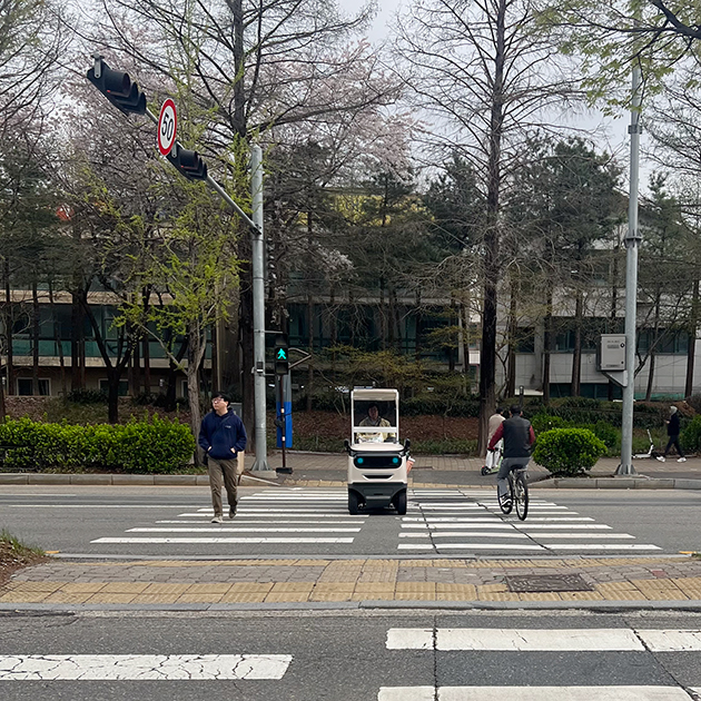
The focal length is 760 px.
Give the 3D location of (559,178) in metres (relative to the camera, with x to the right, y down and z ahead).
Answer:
(6.49, -5.35, 23.70)

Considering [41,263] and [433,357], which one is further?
[433,357]

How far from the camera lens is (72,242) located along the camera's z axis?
98.3 feet

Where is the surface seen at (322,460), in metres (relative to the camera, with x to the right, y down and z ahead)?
(-0.96, 3.72, 25.84)

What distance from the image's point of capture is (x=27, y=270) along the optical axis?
3167 centimetres

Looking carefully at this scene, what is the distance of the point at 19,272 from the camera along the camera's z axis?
31688 mm

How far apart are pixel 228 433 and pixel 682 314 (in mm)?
28532

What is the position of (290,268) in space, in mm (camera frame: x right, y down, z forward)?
(-2195, -3016, 28094)

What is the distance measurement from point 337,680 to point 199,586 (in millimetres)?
2511

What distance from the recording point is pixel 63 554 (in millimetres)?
8945

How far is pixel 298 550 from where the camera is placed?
30.3 ft

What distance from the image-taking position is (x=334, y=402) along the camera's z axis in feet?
121

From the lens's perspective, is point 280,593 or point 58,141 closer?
point 280,593

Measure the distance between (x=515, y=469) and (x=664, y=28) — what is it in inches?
264

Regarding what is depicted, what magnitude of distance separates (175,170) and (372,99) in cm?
720

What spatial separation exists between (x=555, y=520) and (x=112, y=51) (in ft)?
62.7

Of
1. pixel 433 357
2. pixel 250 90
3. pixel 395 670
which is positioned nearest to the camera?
pixel 395 670

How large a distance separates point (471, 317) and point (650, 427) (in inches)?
381

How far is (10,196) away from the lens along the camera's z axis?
2677 cm

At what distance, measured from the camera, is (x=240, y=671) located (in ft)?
16.1

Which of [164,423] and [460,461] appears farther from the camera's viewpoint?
[460,461]

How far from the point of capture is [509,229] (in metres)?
23.0

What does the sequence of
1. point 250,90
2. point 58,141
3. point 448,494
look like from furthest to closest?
point 58,141 → point 250,90 → point 448,494
